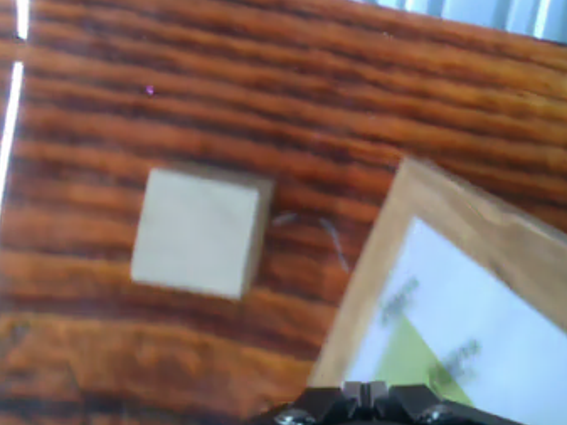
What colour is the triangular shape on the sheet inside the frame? The triangular shape is green.
Camera-to-spot at (31, 104) range (cm)? 46.6
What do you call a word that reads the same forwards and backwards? It is called a palindrome.
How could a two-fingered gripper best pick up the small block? It should close its fingers on two opposite sides of the block and then lift straight up.
Find the depth of the cube at (199, 232). Use cm. 40.5
What's the depth of the spot at (381, 26) in this frame (cm)? 44.1
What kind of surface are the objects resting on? They are resting on a brown wooden surface with dark, streaky grain.
